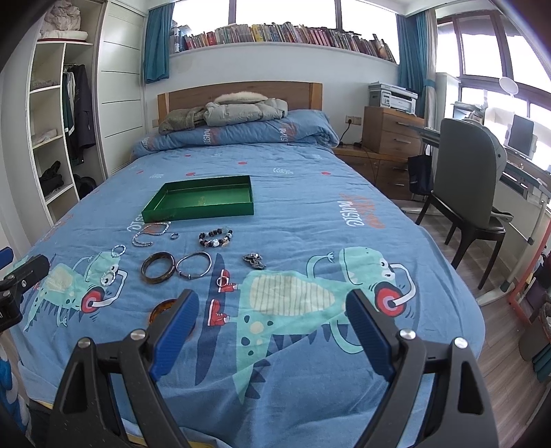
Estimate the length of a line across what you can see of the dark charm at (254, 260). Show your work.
Physical size ≈ 4.1 cm
Opposite edges: (247, 254), (264, 268)
Apparent size = √((264 - 247)² + (268 - 254)²) = 22 px
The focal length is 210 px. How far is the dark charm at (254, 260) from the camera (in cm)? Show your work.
Distance from the camera = focal length × physical size / apparent size = 210 × 4.1 / 22 = 39.1 cm
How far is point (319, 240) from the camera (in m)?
0.437
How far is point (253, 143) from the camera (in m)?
1.410
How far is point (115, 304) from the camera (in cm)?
28.6
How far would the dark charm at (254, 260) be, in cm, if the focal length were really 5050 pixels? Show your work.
Distance from the camera = focal length × physical size / apparent size = 5050 × 4.1 / 22 = 941.1 cm
